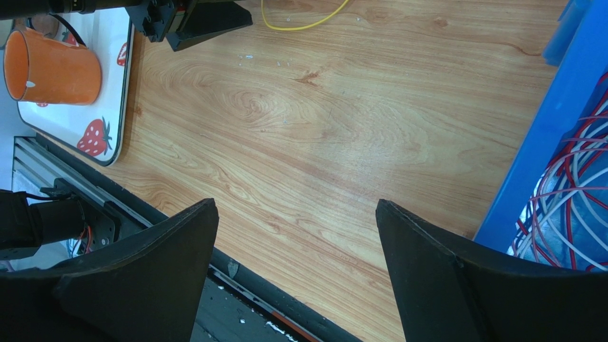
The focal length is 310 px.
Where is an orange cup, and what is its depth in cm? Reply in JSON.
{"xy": [50, 67], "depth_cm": 38.7}
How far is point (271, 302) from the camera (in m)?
0.335
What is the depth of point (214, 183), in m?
0.343
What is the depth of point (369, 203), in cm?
25.2
